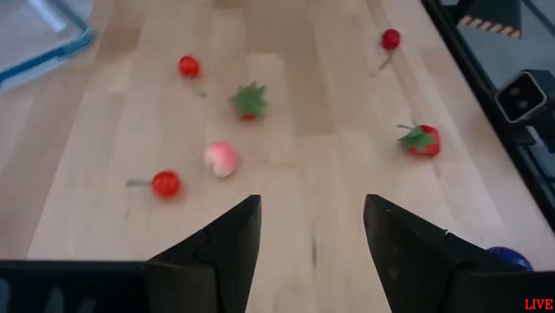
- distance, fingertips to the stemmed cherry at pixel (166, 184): 17 centimeters
